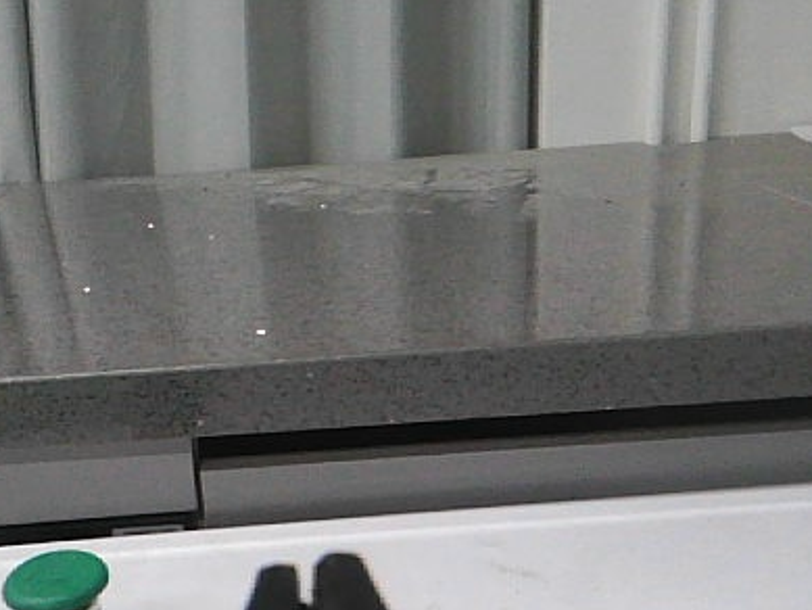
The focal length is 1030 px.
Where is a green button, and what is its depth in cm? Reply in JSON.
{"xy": [53, 583], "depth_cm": 37.9}
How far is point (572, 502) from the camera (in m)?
0.568
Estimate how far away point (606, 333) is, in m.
0.536
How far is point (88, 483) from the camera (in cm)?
56.2
